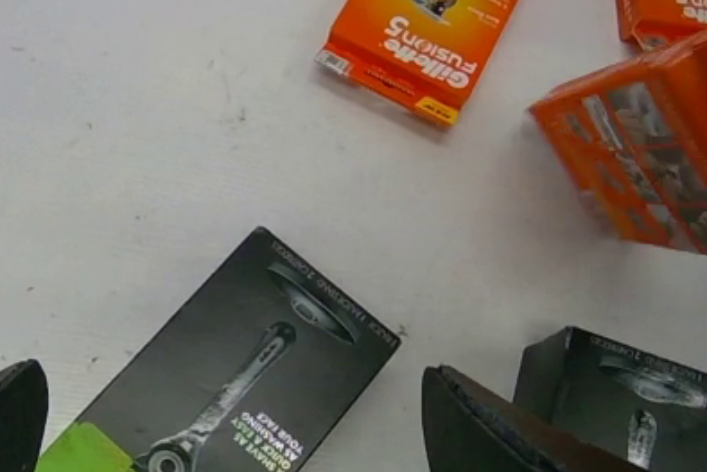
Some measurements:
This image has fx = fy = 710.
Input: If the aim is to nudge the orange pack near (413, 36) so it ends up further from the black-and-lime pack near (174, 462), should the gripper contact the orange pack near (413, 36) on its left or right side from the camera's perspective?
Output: left
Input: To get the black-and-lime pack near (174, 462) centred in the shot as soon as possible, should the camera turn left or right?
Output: left
